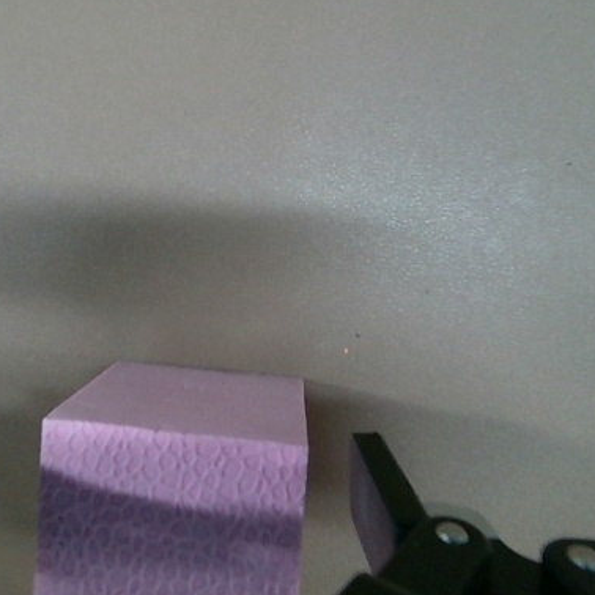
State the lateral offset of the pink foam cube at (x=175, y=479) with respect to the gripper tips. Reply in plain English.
The left/right displacement of the pink foam cube at (x=175, y=479) relative to the tool tip is 0.2cm right.
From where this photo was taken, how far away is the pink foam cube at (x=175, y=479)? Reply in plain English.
The range from the camera to the pink foam cube at (x=175, y=479) is 13.5cm.
